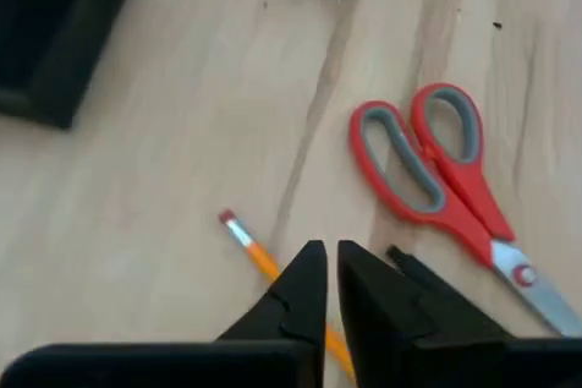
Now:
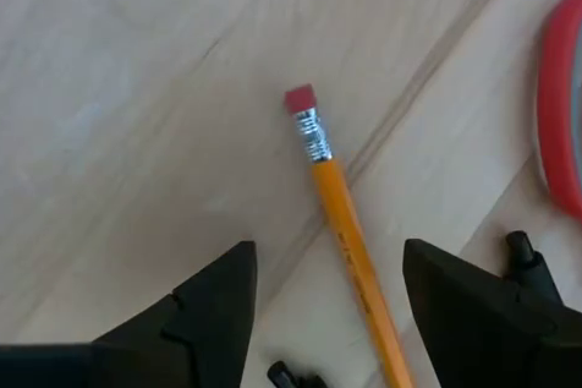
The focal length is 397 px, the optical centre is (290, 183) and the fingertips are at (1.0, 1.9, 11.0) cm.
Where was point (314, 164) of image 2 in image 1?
[246, 248]
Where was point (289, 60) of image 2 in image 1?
[213, 198]
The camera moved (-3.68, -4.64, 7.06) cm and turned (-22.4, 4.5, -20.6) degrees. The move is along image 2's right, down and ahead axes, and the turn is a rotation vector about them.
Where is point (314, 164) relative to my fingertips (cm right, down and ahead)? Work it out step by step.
Match in image 1: (246, 248)
Lens distortion: small
Corrected for the turn = (246, 248) rotated by (22.4, -4.5, 20.6) degrees = (221, 67)
Shift in y = 67 - 164 = -97 px
Pixels from centre = 67 - 183 = -116 px
Depth = (focal length * move down - pixels from centre * move ahead) / shift = (397 * (-4.64) - (-116) * 7.06) / (-97) = (-1842.08 - (-818.96)) / (-97) = -1023.12 / (-97) = 10.5 cm
Right of the camera = (x - centre x) * depth / focal length = (314 - 290) * 10.5 / 397 = 0.6 cm
Down from the camera = (y - centre y) * depth / focal length = (164 - 183) * 10.5 / 397 = -0.5 cm
From the fingertips = (right, down, depth) - fingertips = (0.6, -0.5, 10.5) - (1.0, 1.9, 11.0) = (-0.4, -2.4, -0.5) cm
Between the fingers? no
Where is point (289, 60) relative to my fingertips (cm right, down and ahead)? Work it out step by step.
Match in image 1: (213, 198)
Lens distortion: small
Corrected for the turn = (213, 198) rotated by (22.4, -4.5, 20.6) degrees = (202, 1)
Shift in x = 202 - 289 = -87 px
Pixels from centre = 202 - 290 = -88 px
Depth = (focal length * move right - pixels from centre * move ahead) / shift = (397 * (-3.68) - (-88) * 7.06) / (-87) = (-1460.96 - (-621.28)) / (-87) = -839.68 / (-87) = 9.7 cm
Right of the camera = (x - centre x) * depth / focal length = (289 - 290) * 9.7 / 397 = 0.0 cm
Down from the camera = (y - centre y) * depth / focal length = (60 - 183) * 9.7 / 397 = -3.0 cm
From the fingertips = (right, down, depth) - fingertips = (0.0, -3.0, 9.7) - (1.0, 1.9, 11.0) = (-1.0, -4.9, -1.3) cm
Between the fingers? no
